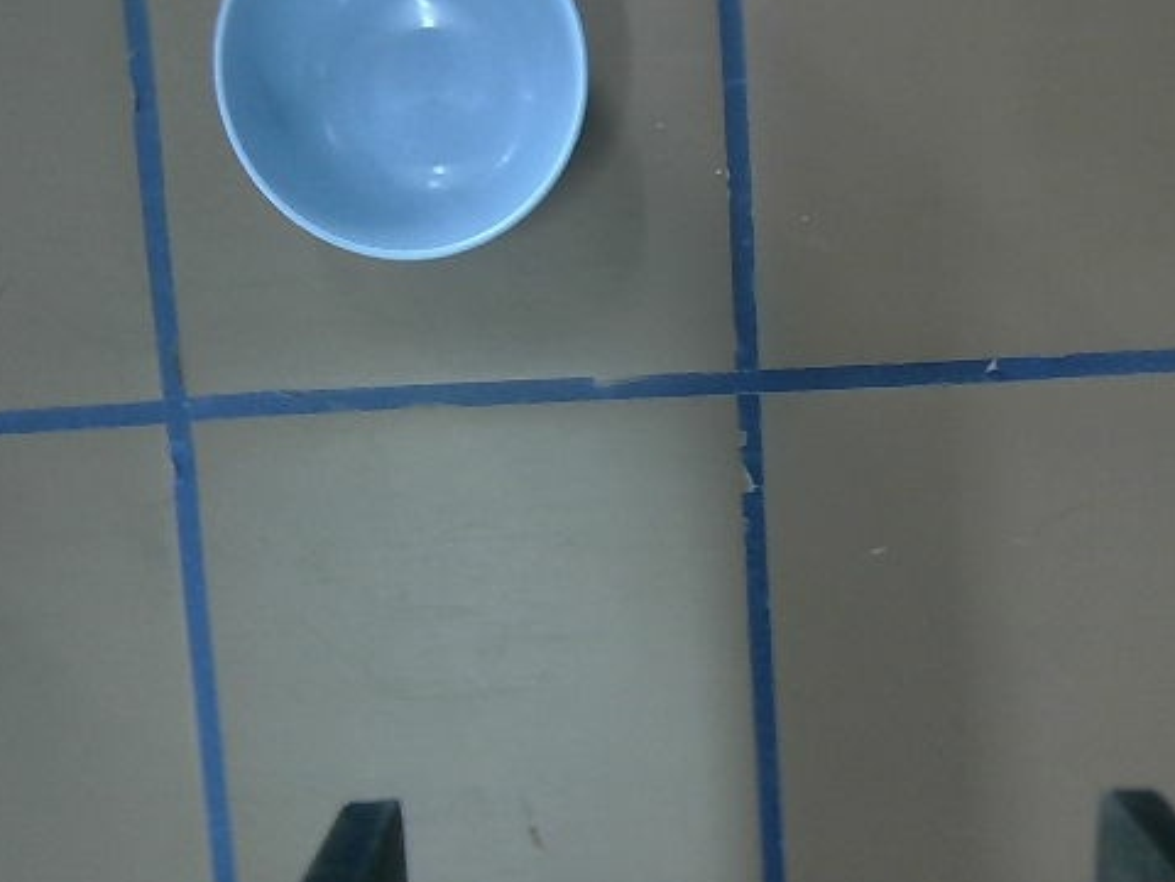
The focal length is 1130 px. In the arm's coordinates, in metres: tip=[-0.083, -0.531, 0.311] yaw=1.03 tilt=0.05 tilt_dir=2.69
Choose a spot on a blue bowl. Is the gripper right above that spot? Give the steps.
Blue bowl: pixel (400, 60)
Where the gripper would land: (694, 501)
Offset right in the picture ≈ -0.113 m
Offset up in the picture ≈ 0.183 m
Picture right, in the arm's axes = (cos(yaw), sin(yaw)) = (cos(1.03), sin(1.03)) = (0.515, 0.857)
Picture up, in the arm's axes = (-sin(yaw), cos(yaw)) = (-0.857, 0.515)
Move = offset right × picture right + offset up × picture up = -0.113 × (0.515, 0.857) + 0.183 × (-0.857, 0.515) = (-0.215, -0.003) m
New position = tip + move = (-0.083, -0.531) + (-0.215, -0.003) = (-0.298, -0.534) m
Length of the move = √((-0.215)² + (-0.003)²) = 0.215 m
Lined up (within 0.02 m)? 0.215 ≥ 0.02, so no
